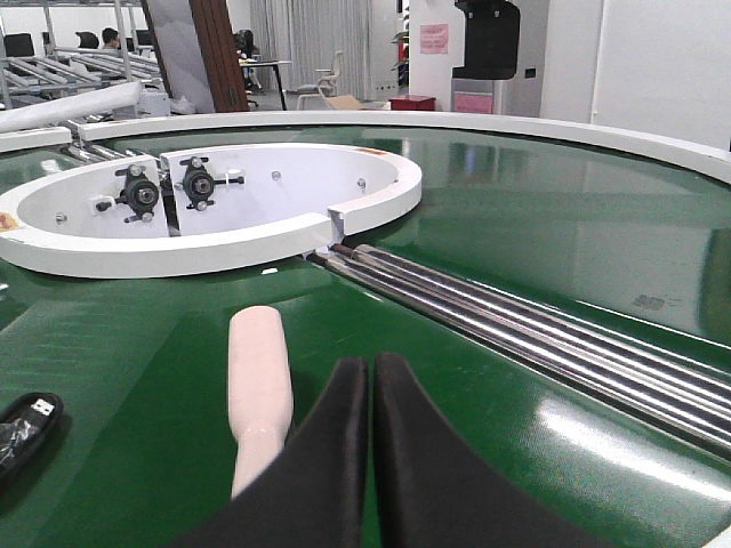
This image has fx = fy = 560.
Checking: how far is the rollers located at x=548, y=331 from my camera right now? Approx. 49.8 centimeters.
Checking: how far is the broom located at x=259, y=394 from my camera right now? Approx. 32.3 centimeters.
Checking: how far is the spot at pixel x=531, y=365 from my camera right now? Approx. 44.9 centimeters.
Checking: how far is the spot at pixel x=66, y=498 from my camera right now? Approx. 33.5 centimeters.
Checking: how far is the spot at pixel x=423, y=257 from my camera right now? Approx. 68.1 centimeters.
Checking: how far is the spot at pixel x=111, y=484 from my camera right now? Approx. 34.3 centimeters.
